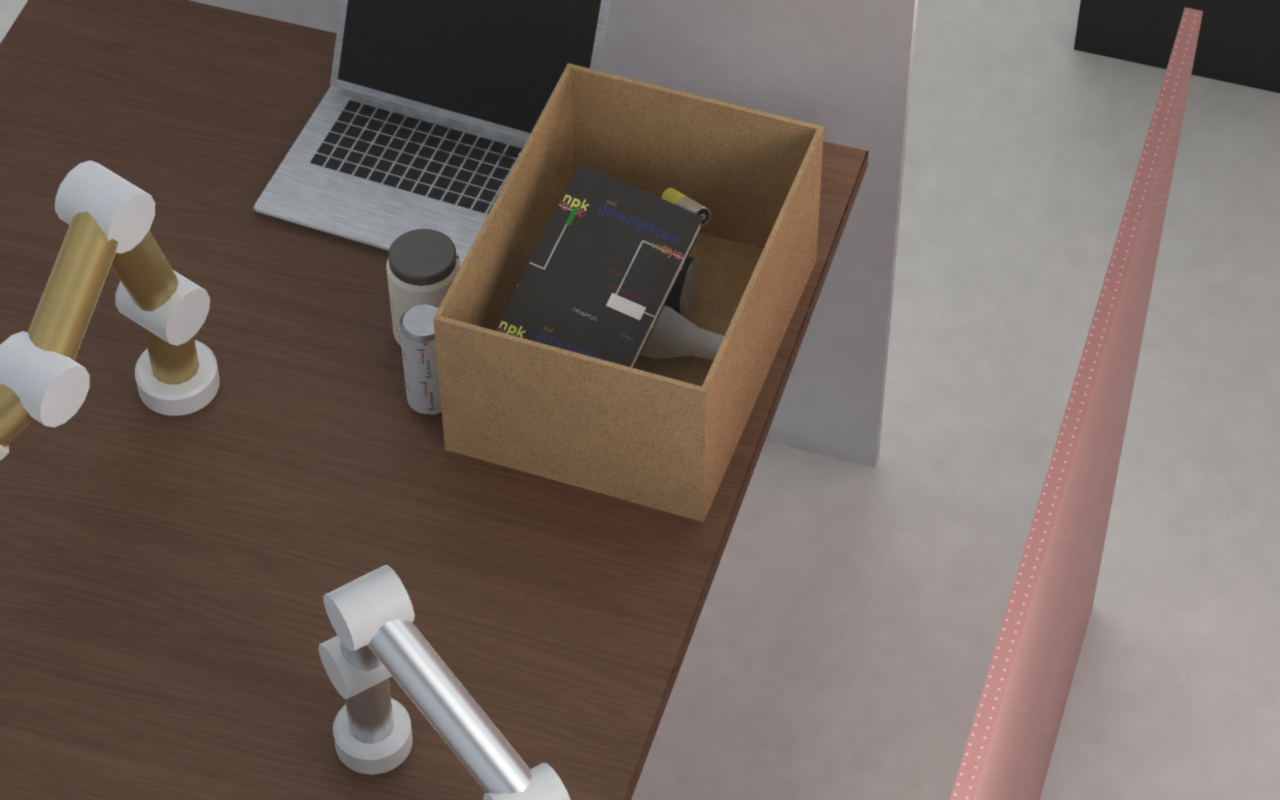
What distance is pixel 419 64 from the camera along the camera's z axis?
3646 millimetres

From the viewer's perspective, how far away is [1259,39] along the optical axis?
4.739 metres

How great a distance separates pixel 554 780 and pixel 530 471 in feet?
1.720

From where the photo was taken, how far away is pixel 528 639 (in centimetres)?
319.3

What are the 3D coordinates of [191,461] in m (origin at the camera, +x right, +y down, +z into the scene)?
(-0.491, 0.067, 3.346)

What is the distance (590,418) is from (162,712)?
538 mm

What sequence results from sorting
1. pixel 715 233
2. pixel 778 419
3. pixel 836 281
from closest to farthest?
1. pixel 715 233
2. pixel 836 281
3. pixel 778 419

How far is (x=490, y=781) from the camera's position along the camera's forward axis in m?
2.881

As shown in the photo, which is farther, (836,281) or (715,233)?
(836,281)

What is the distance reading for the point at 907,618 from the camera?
418.2cm

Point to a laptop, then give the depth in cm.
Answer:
[427, 115], 366.2 cm

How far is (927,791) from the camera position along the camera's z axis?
4007mm

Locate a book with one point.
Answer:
(602,269)

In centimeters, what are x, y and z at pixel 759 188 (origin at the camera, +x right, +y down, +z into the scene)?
(13.5, -23.9, 345.8)

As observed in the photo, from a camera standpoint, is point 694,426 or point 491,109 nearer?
point 694,426

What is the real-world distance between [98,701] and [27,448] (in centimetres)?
35.2

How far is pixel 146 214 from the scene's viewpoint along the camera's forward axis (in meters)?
3.128

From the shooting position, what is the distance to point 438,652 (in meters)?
3.184

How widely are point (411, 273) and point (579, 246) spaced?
0.187m
